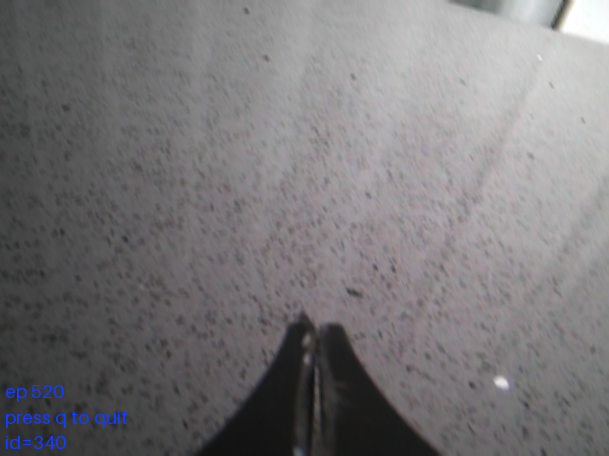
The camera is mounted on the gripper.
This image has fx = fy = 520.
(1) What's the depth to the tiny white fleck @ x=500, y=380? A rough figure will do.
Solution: 17 cm
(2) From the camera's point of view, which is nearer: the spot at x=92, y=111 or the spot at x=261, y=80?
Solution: the spot at x=92, y=111
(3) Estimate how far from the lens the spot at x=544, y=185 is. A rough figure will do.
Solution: 28 cm
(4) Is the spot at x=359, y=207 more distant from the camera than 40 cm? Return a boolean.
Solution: false
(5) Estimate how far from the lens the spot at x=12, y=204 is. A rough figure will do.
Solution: 19 cm
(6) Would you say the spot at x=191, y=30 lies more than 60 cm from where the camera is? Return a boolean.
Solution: false
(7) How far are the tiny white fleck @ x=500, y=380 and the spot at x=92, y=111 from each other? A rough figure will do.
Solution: 21 cm
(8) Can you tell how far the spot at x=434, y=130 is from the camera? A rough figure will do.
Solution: 31 cm
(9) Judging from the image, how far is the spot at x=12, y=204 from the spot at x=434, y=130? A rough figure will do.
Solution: 22 cm
